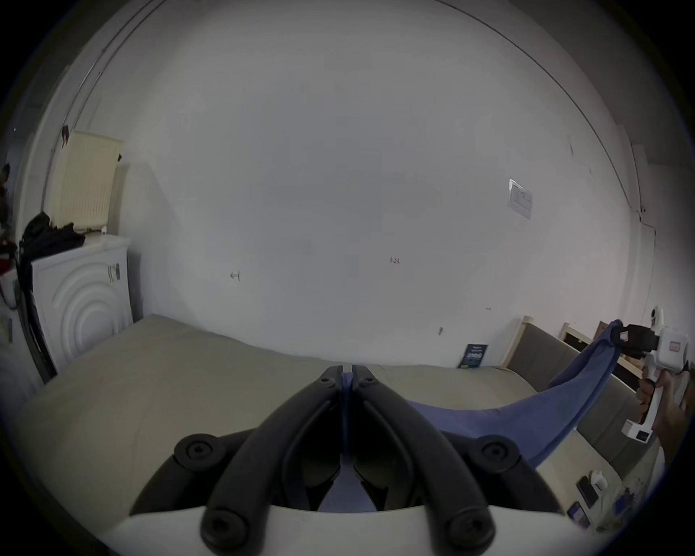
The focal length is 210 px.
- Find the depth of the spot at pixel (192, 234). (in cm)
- roughly 73.1 cm
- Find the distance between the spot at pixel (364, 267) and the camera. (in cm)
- roughly 82.9 cm
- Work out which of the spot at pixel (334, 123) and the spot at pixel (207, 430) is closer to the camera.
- the spot at pixel (207, 430)
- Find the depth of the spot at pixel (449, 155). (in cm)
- roughly 75.1 cm
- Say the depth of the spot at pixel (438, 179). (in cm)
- roughly 77.3 cm
